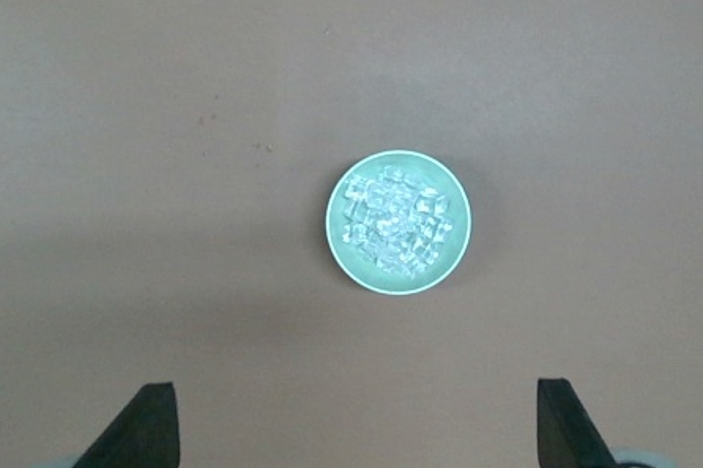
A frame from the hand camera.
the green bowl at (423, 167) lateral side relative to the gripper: right
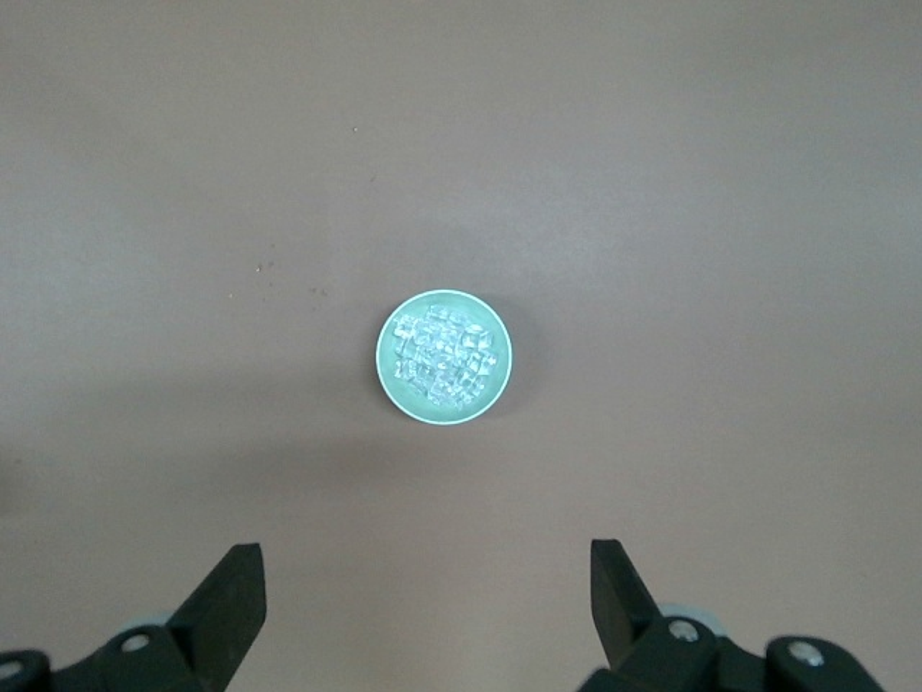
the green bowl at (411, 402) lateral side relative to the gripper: left
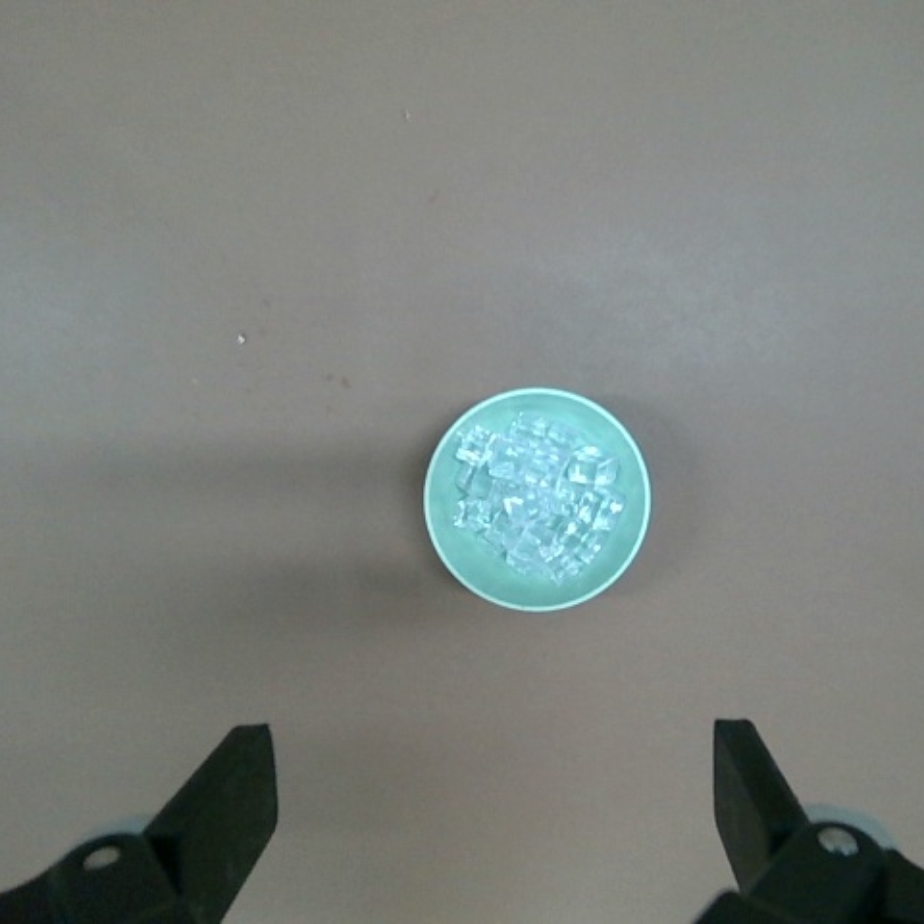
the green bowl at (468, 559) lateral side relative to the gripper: left
